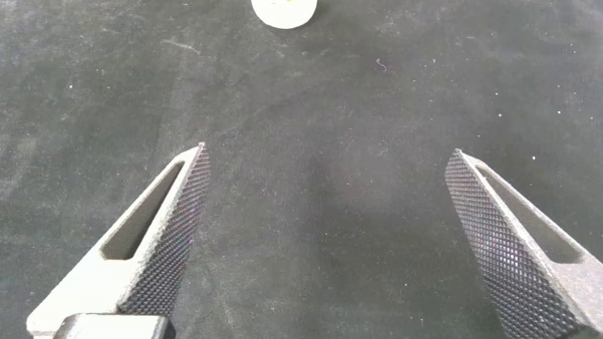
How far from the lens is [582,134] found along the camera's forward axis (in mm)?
217

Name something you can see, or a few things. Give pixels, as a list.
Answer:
- white bottle [284,6]

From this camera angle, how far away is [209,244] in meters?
0.192

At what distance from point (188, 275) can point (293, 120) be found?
0.117 meters

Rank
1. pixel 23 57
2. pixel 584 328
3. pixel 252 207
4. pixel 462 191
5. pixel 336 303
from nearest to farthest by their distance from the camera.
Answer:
pixel 584 328
pixel 462 191
pixel 336 303
pixel 252 207
pixel 23 57

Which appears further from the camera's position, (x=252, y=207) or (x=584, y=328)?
(x=252, y=207)

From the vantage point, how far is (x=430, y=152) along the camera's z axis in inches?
8.38

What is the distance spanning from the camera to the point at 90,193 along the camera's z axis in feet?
0.670

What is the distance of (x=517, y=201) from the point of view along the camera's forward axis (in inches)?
3.96

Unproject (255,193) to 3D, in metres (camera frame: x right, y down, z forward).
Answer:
(-0.029, 0.015, 0.204)

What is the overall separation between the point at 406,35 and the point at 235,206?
183 millimetres

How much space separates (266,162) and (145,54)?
129 mm

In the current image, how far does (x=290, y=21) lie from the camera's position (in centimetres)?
25.1

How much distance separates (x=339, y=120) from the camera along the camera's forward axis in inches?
8.78

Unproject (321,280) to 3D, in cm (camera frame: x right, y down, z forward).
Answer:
(1.1, 6.3, 18.4)

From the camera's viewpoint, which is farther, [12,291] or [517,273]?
[12,291]

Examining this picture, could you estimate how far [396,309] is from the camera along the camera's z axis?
0.582 ft

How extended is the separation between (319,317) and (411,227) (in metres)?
0.075
